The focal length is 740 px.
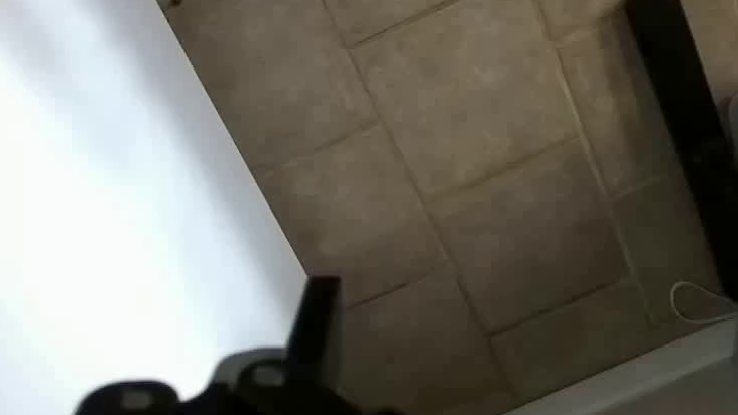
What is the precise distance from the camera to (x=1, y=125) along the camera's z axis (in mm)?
583

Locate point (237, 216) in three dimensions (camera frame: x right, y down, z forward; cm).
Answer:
(-18.3, 1.2, 104.5)

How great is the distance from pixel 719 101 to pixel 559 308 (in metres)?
0.46

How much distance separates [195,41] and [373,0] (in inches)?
11.10

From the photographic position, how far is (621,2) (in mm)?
1151

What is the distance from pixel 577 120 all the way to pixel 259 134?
1.724 feet

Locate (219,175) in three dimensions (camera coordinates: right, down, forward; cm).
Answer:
(-20.6, -4.4, 103.5)

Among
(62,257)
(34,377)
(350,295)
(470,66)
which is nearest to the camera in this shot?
(34,377)

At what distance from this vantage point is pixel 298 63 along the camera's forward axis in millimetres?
1178

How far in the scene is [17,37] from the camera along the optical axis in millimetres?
661

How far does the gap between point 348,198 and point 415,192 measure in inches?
4.57

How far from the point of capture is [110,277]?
2.116 feet

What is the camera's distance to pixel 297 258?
126.7 cm

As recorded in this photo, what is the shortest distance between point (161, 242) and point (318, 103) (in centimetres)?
49.2

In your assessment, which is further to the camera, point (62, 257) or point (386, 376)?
point (386, 376)

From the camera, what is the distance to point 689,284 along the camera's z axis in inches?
53.14

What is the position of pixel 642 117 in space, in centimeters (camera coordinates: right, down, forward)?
(45.8, -15.1, 122.4)

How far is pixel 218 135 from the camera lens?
1104 millimetres

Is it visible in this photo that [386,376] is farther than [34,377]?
Yes

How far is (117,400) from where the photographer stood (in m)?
0.11

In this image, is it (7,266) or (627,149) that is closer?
(7,266)

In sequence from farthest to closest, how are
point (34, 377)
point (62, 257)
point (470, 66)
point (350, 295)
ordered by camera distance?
point (350, 295)
point (470, 66)
point (62, 257)
point (34, 377)

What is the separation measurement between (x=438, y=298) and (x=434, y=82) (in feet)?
1.31
